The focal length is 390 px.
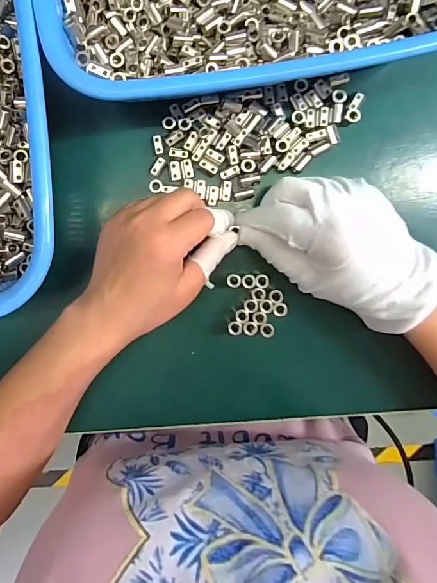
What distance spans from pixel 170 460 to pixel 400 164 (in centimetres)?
25.9

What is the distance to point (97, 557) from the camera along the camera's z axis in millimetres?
203

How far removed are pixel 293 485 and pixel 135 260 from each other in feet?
0.469

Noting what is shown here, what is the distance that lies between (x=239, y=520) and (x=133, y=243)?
0.149m

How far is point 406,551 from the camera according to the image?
209 millimetres

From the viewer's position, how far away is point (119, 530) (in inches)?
8.27

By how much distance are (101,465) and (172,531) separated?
0.222 ft

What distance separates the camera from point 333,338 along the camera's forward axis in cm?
31.3

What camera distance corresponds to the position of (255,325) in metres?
0.299

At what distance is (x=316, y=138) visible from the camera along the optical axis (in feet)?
0.940

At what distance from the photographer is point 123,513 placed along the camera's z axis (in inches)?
8.52

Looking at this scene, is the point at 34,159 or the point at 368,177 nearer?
the point at 34,159

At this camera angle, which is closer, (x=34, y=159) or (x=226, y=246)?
(x=34, y=159)

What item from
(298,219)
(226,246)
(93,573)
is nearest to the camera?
(93,573)

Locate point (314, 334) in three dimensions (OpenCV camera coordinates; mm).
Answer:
(66, 25, 313)

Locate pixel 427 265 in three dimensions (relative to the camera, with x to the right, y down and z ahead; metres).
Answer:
(0.127, -0.022, 0.270)

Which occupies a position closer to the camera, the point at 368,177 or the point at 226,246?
the point at 226,246

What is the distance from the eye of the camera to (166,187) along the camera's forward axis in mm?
282

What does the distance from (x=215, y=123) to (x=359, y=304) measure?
15.7cm

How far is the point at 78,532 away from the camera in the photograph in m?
0.213

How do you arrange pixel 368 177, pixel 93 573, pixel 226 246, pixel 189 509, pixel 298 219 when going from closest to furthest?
pixel 93 573 → pixel 189 509 → pixel 298 219 → pixel 226 246 → pixel 368 177

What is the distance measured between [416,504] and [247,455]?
8.1 cm

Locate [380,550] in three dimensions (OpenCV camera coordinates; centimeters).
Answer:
(6.5, 10.4, 20.8)
